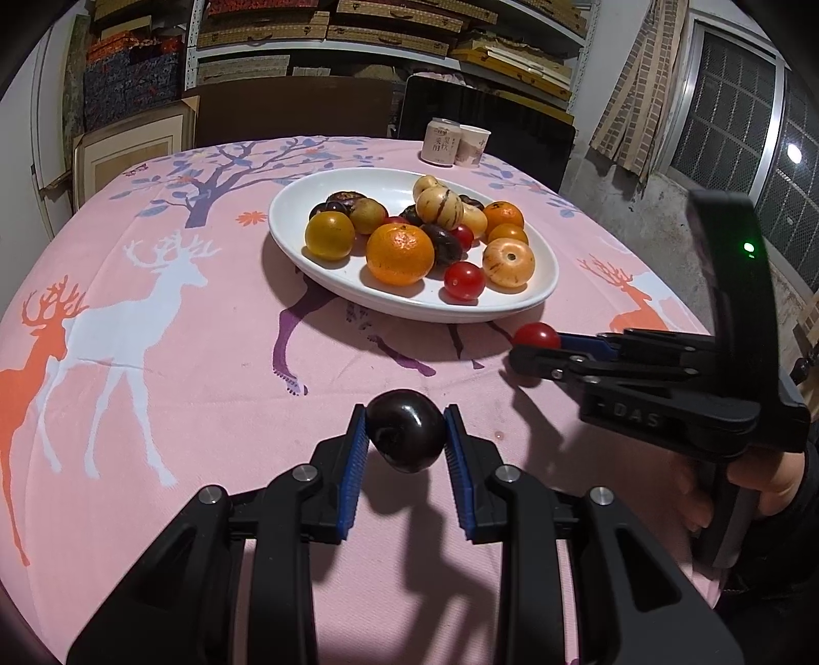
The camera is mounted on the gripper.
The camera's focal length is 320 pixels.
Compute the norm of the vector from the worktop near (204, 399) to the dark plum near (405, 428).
11.3 cm
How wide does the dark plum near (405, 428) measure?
2.7 cm
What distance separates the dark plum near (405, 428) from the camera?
10.5 cm
